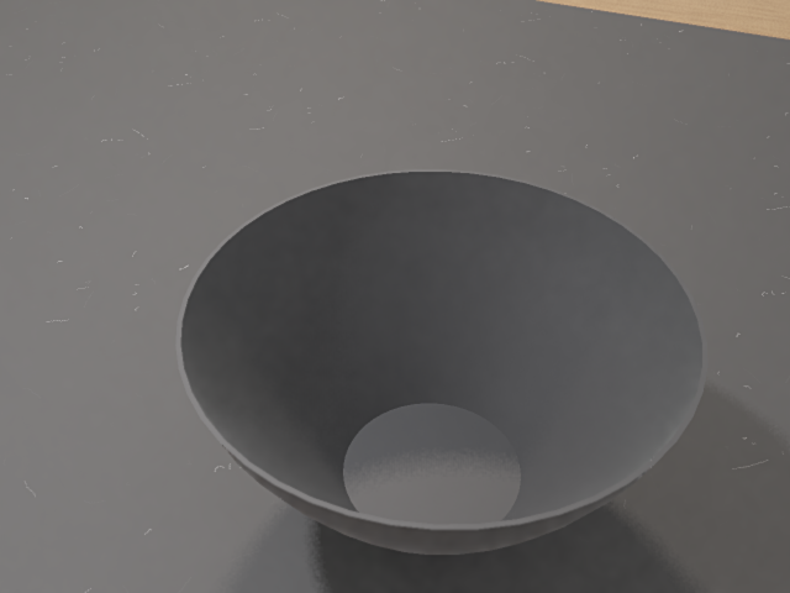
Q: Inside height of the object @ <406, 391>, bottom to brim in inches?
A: 3 in
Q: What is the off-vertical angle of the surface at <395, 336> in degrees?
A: 35 deg
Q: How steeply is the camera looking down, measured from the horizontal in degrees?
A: 40 deg
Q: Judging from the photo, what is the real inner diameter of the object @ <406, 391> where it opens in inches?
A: 6 in
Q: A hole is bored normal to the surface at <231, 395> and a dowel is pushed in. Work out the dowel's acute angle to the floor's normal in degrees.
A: 61 deg
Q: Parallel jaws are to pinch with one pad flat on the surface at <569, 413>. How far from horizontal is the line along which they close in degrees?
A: 35 deg
